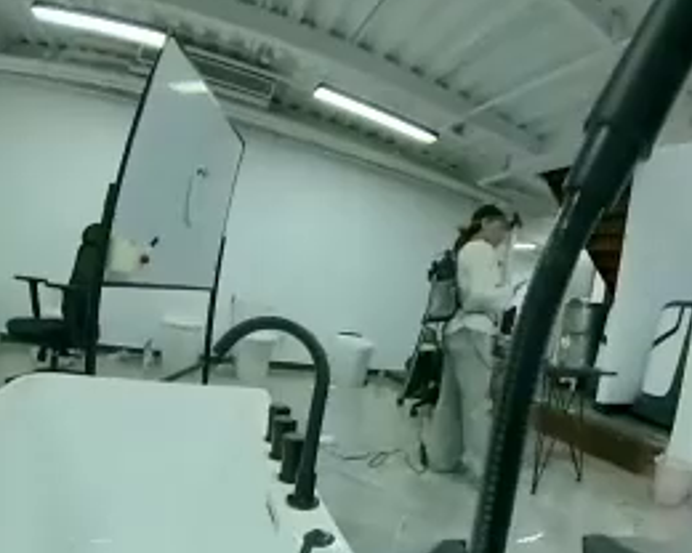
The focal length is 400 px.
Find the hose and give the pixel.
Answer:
[522,317]

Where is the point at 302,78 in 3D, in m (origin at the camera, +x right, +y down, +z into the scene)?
(-0.497, -1.865, 3.957)

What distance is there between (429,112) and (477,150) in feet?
2.99

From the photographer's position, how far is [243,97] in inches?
159.10

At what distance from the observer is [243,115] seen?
425.4 cm

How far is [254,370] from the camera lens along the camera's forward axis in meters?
3.96

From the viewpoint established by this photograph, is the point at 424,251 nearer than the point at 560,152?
No

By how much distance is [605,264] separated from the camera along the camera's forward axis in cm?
432.3

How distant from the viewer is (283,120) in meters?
4.32

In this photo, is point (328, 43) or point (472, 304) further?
point (328, 43)

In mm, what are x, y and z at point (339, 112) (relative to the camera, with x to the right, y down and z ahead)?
(-140, -1768, 4534)

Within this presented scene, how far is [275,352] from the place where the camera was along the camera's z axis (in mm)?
4629

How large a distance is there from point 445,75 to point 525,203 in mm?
2543

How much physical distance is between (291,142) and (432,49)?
6.814 ft

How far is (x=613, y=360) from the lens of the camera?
2668 millimetres

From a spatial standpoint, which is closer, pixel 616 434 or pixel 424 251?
pixel 616 434

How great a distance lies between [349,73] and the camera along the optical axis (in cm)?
336.9

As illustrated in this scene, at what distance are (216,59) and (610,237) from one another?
439.3 cm
